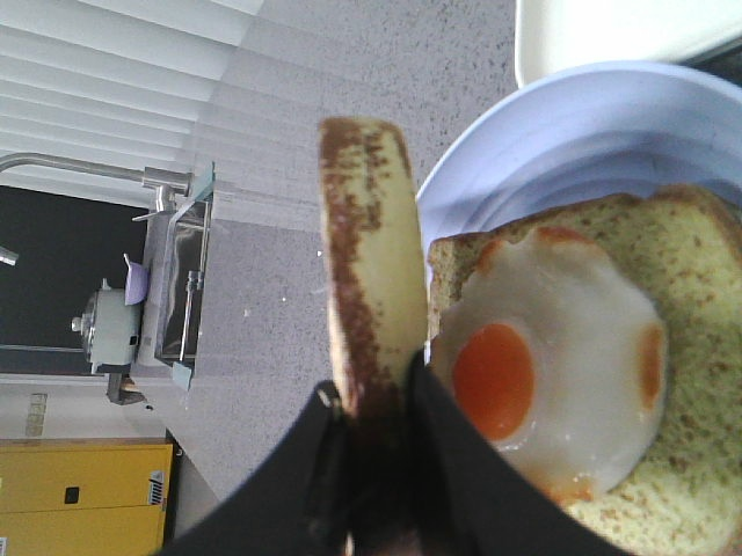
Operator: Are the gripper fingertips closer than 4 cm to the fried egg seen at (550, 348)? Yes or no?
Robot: No
